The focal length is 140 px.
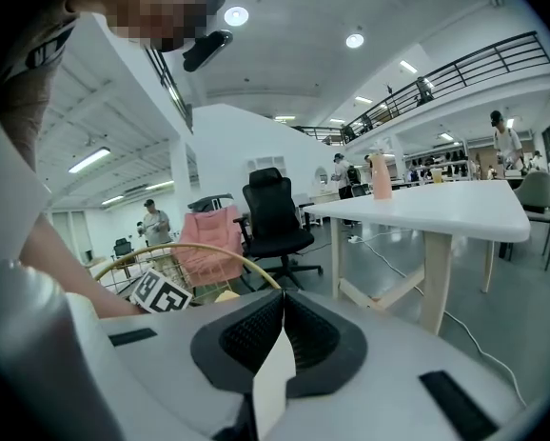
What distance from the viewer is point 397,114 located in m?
3.125

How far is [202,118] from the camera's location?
2.823 metres

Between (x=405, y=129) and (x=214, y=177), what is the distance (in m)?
5.551

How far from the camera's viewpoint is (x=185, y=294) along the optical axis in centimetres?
22.2

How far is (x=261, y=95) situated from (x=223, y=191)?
516.8 centimetres

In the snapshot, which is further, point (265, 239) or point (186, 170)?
point (186, 170)

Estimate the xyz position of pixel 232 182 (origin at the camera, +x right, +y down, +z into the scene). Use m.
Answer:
(-0.956, -0.846, 3.099)

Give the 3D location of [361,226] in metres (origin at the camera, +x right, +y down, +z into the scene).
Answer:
(1.715, 0.124, 2.569)

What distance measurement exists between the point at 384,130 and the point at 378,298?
5.609m

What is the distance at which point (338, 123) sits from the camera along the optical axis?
658.5 cm

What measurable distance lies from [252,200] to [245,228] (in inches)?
13.98

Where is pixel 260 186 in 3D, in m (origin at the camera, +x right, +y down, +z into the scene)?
(-0.157, -0.358, 1.473)

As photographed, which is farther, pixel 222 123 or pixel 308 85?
pixel 308 85

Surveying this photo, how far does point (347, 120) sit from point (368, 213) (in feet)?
30.314

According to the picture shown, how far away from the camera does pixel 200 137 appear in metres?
2.858

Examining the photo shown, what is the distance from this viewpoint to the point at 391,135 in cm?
335.9

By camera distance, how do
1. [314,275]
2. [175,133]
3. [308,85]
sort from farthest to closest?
1. [308,85]
2. [175,133]
3. [314,275]

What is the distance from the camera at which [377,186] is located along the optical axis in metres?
0.349

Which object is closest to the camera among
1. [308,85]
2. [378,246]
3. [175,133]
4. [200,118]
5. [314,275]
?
[314,275]

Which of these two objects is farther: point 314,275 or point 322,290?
point 314,275

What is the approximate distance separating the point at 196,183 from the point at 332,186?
4.254 m

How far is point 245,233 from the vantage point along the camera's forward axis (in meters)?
1.221

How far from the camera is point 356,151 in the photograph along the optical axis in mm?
4978
